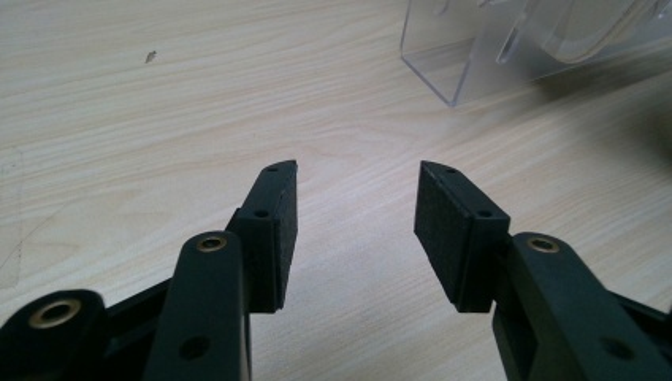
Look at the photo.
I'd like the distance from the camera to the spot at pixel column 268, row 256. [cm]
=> 8.0 centimetres
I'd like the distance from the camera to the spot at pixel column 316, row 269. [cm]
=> 15.5 centimetres
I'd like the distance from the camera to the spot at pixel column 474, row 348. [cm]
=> 13.6 centimetres
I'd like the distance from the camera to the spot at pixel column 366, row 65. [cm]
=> 25.3 centimetres
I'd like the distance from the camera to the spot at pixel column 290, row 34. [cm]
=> 27.5 centimetres
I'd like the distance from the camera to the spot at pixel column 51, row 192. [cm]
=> 17.4 centimetres
